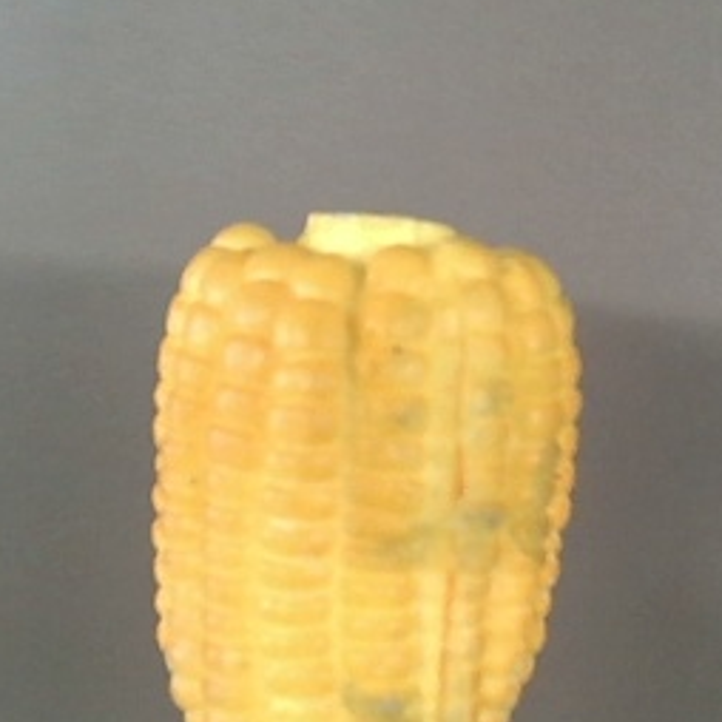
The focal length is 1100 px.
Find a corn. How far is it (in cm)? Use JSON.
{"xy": [370, 402], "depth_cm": 11.4}
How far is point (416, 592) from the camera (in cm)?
11.7
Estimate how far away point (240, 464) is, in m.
0.114
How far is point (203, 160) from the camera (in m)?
0.250
